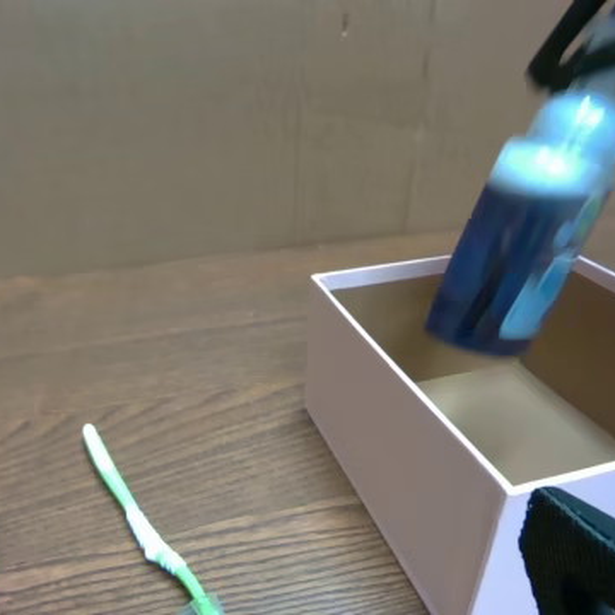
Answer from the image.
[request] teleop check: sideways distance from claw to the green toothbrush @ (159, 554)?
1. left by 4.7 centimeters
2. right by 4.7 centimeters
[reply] 1.
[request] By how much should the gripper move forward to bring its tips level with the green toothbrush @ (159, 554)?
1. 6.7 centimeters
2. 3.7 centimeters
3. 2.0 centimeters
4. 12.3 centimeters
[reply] 4.
